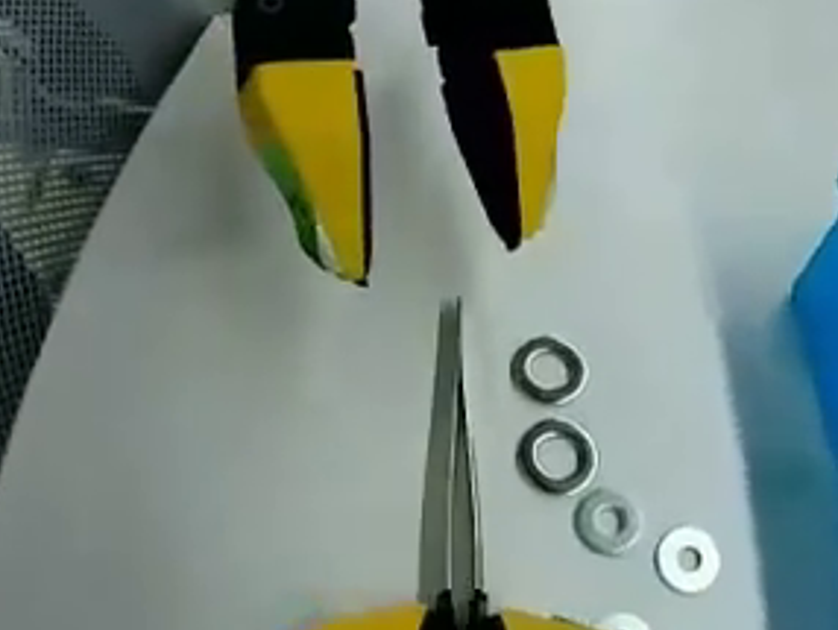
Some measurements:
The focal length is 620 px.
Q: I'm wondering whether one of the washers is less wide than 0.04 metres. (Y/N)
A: Y
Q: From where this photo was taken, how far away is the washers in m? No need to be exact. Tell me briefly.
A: 0.15 metres, roughly.
